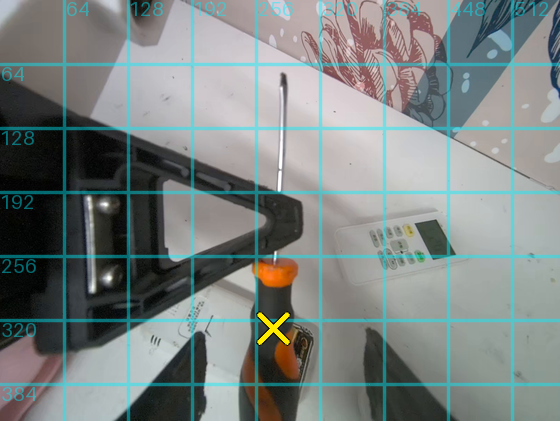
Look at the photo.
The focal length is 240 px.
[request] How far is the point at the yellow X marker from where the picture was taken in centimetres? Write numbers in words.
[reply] nine centimetres
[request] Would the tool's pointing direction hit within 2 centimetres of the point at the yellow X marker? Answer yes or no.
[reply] yes
